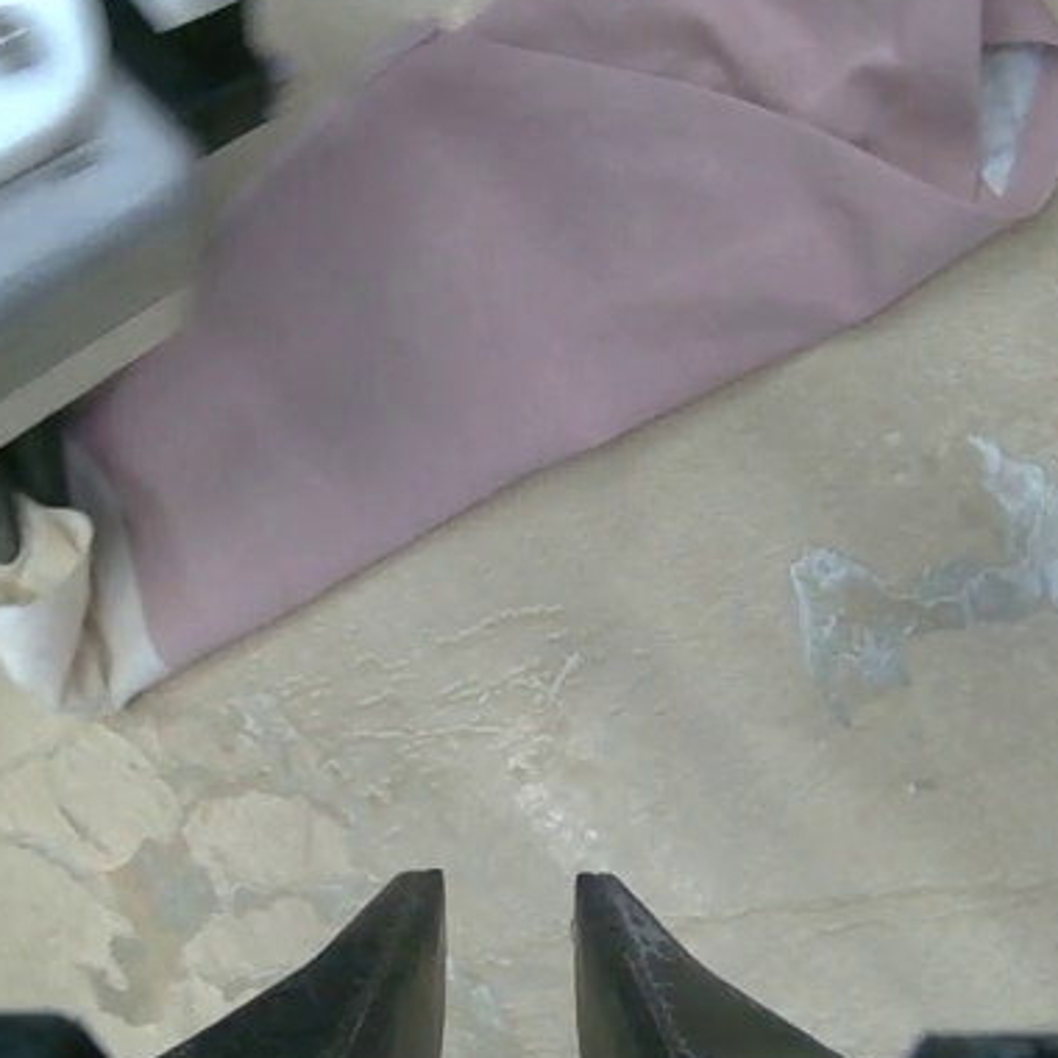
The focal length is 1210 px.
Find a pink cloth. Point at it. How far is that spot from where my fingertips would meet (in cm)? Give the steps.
Where the fingertips would meet: at (501, 895), depth ≈ 14.6 cm
Pink cloth: at (641, 179), depth ≈ 23.9 cm
Ahead = object depth - fingertip depth = 23.9 - 14.6 = 9.3 cm
Right of the fingertips ≈ 2.6 cm
Down from the fingertips ≈ -11.9 cm
Distance = √(ahead² + right² + down²) = √(9.3² + 2.6² + (-11.9)²) = 15.3 cm
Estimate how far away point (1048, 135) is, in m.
0.215
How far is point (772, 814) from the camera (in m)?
0.237
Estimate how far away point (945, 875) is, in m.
0.227
